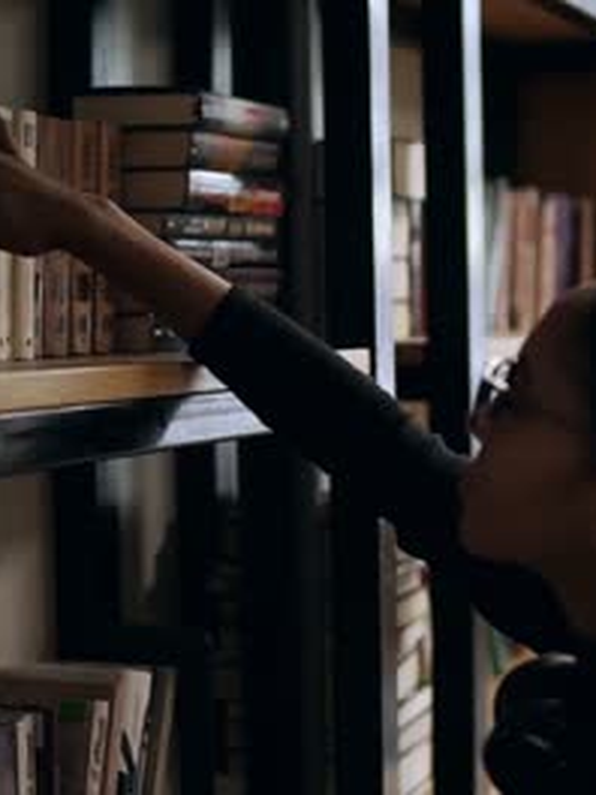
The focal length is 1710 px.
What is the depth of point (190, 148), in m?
1.565
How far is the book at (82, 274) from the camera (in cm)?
150.2
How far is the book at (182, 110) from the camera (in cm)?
158.7
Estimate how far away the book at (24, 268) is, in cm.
140.9
